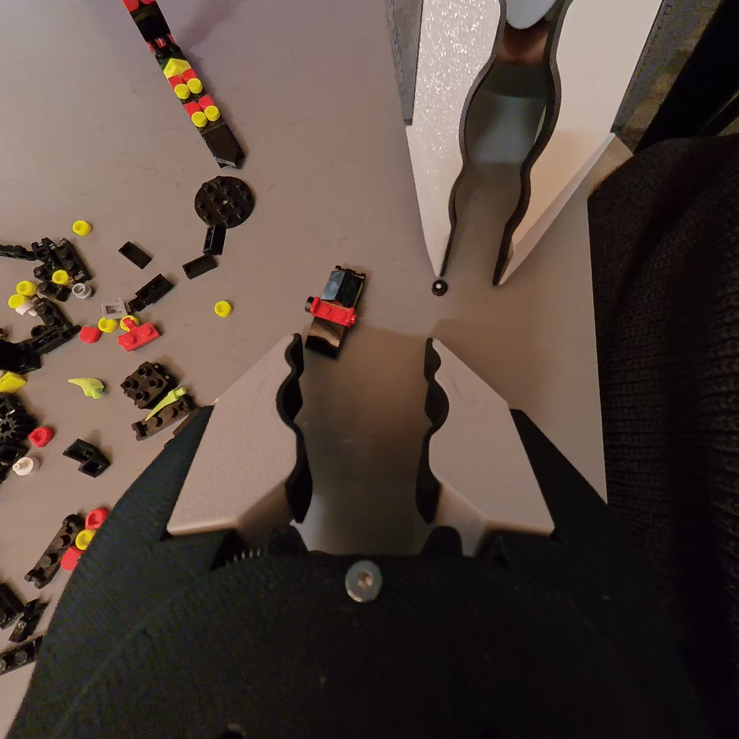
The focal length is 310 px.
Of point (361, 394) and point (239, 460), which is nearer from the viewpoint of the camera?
point (239, 460)

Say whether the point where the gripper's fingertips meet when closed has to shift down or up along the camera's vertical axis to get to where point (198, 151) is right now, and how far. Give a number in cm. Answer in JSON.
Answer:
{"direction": "up", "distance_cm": 11.4}

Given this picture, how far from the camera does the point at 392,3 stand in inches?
3.98

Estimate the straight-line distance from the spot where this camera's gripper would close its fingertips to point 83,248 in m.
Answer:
0.165

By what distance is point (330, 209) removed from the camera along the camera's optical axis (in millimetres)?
174

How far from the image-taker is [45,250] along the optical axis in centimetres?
16.5

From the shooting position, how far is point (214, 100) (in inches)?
7.53

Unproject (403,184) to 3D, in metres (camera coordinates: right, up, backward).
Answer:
(0.019, 0.105, -0.177)

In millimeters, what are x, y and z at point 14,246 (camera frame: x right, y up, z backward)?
(-186, 64, -162)

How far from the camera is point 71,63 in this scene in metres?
0.199

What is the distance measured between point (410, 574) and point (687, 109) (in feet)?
1.465

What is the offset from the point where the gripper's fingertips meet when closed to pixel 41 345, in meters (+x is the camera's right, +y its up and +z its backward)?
(-0.164, -0.002, -0.002)

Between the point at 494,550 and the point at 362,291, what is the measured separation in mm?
130

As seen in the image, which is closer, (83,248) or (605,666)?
(605,666)

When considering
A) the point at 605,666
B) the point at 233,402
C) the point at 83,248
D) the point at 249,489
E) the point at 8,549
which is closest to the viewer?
the point at 605,666

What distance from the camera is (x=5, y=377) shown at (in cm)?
14.9

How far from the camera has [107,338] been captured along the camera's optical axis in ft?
0.519

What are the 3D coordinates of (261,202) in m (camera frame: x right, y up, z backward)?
(-0.061, 0.094, -0.175)

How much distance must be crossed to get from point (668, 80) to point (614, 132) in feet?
5.410

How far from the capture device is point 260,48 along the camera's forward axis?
7.89 inches

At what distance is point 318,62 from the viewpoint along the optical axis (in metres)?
0.197

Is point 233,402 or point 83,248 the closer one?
point 233,402

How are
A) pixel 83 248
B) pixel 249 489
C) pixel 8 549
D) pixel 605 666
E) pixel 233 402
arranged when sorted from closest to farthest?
pixel 605 666, pixel 249 489, pixel 233 402, pixel 8 549, pixel 83 248

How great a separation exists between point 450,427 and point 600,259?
16.9 cm

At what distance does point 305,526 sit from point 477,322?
5.04 inches

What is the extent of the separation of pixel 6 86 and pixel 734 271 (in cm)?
40.3

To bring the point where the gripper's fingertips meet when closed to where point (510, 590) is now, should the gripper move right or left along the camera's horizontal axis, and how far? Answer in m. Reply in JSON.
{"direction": "right", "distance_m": 0.022}
